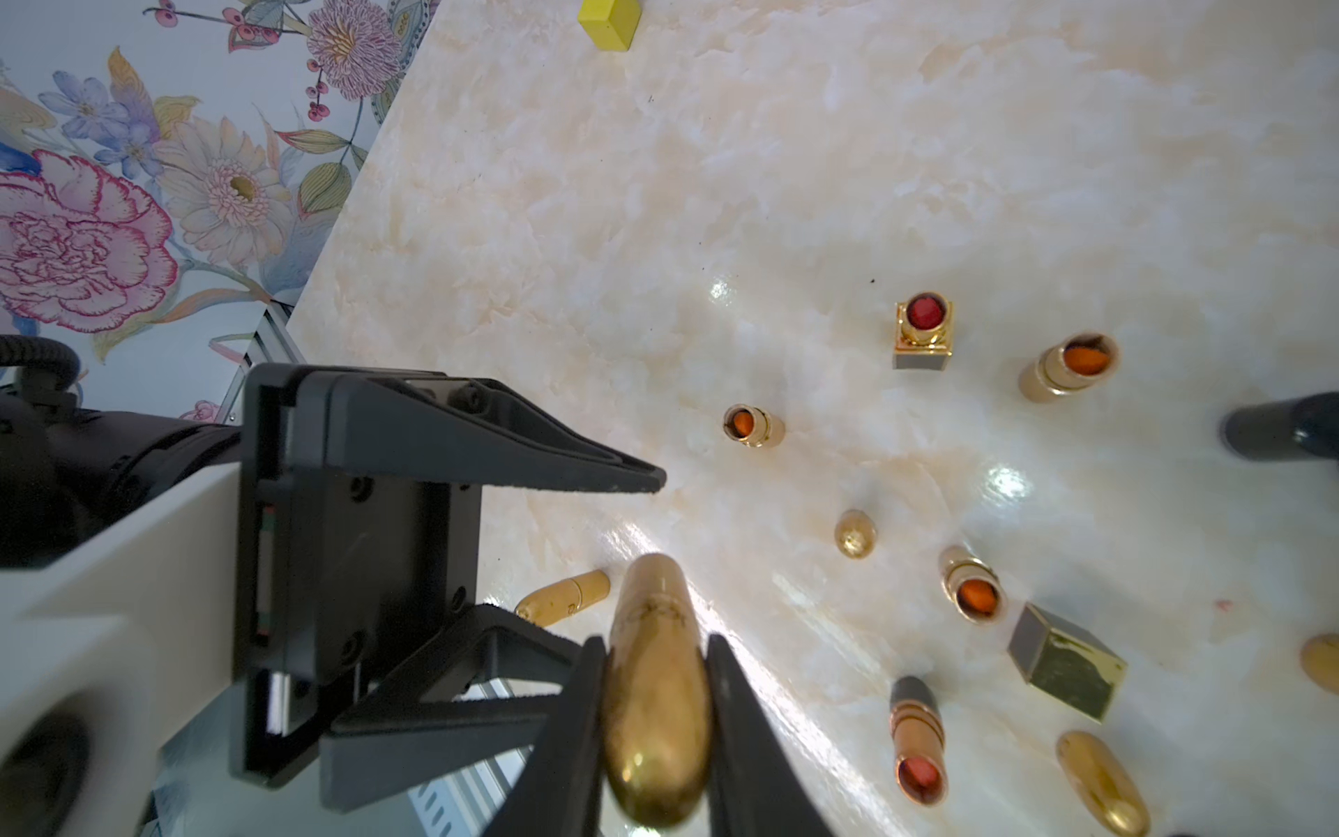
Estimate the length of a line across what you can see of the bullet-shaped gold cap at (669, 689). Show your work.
True size ≈ 1.7 cm
Edges: (603, 694), (708, 687)
Size in the image = √((708 − 603)² + (694 − 687)²) = 105 px
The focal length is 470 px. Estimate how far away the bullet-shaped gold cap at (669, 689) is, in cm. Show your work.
Distance = focal length × true size ÷ size in the image = 470 × 1.7 ÷ 105 = 7.6 cm
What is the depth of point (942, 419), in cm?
22.9
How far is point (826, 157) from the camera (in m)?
0.271
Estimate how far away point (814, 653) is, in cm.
24.2
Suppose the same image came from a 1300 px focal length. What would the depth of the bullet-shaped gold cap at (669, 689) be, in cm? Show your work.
Distance = focal length × true size ÷ size in the image = 1300 × 1.7 ÷ 105 = 21.0 cm
